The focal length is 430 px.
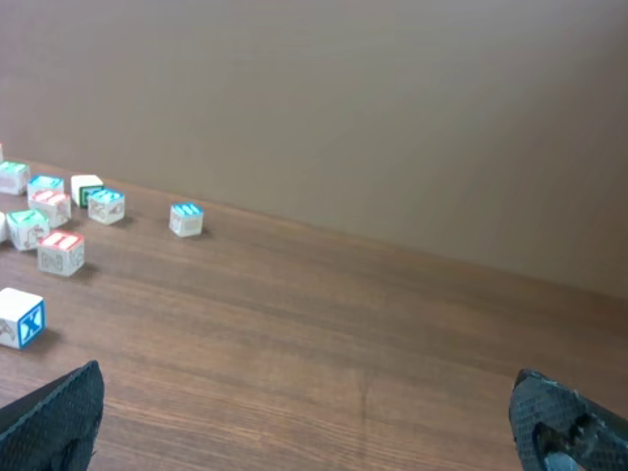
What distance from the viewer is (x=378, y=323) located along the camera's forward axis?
0.451m

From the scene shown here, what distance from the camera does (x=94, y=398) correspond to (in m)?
0.091

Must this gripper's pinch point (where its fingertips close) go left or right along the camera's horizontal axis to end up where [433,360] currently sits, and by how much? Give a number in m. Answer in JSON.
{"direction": "right", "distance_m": 0.119}

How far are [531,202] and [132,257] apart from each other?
0.543m

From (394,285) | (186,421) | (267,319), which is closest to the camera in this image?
(186,421)

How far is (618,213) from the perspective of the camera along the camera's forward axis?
62.2 cm

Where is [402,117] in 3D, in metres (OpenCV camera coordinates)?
(0.120, -0.161, 0.576)

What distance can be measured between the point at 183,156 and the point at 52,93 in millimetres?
196

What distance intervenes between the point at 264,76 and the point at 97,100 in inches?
9.39

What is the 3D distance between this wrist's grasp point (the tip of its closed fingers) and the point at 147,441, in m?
0.226

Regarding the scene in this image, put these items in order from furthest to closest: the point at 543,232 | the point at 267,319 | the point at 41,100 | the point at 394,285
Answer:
the point at 543,232, the point at 41,100, the point at 394,285, the point at 267,319

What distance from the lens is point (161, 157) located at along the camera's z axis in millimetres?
614

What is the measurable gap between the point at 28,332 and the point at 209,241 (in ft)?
0.784

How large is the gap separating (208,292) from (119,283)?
8.5 cm

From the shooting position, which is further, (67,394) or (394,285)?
(394,285)

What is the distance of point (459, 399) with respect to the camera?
376 millimetres

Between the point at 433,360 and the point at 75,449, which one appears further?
the point at 433,360

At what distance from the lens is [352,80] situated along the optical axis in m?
0.559

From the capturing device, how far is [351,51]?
54.4 centimetres

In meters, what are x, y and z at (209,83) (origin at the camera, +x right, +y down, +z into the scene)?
(-0.140, -0.206, 0.568)

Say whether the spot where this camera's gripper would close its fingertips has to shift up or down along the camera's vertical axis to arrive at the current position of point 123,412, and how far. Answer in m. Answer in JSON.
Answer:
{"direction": "down", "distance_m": 0.085}

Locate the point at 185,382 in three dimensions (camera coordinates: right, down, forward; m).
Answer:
(-0.098, 0.111, 0.319)

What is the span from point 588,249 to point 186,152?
619 mm

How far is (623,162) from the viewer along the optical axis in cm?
59.1

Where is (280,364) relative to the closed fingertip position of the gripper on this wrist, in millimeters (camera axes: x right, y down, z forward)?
(-27, 75, 268)

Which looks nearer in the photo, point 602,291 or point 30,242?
point 30,242

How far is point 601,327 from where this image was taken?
567 mm
